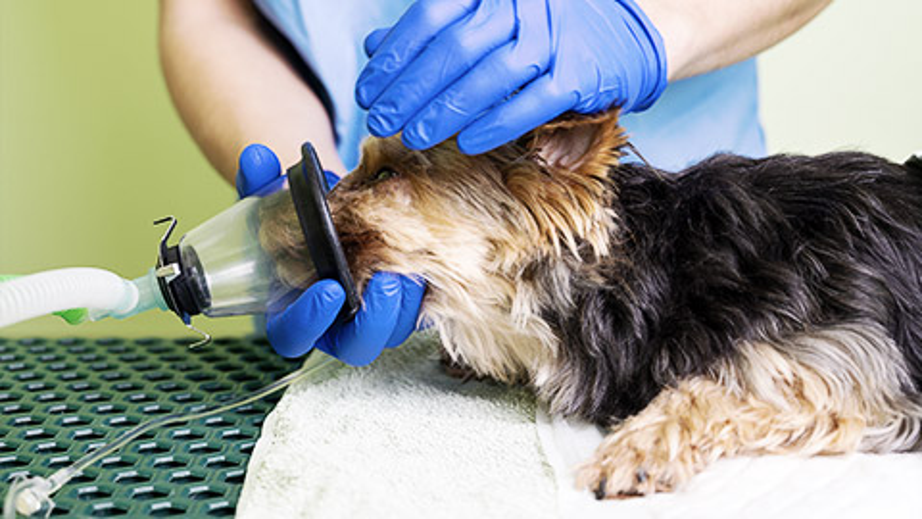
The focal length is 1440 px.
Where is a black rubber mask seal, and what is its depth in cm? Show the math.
Location: (321, 227)
Opposite edges: (302, 145), (348, 320)
Size in pixels = sqrt((348 - 302)^2 + (320 - 145)^2) = 181 px
True size ≈ 8.8 cm
Distance from the camera = focal length * true size / size in pixels = 1440 * 8.8 / 181 = 70.0 cm
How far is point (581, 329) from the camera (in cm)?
76.9
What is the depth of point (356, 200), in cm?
75.1
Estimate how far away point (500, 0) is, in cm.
75.1
